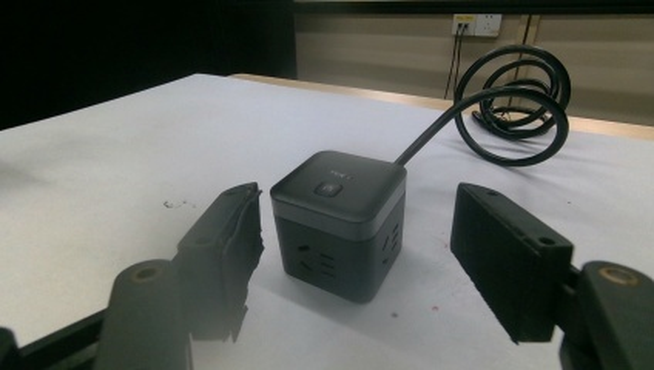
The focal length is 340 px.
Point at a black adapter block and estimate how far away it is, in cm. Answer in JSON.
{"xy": [340, 196], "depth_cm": 16.6}
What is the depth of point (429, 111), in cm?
41.1
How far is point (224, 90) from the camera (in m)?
0.543
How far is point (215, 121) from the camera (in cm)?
42.9
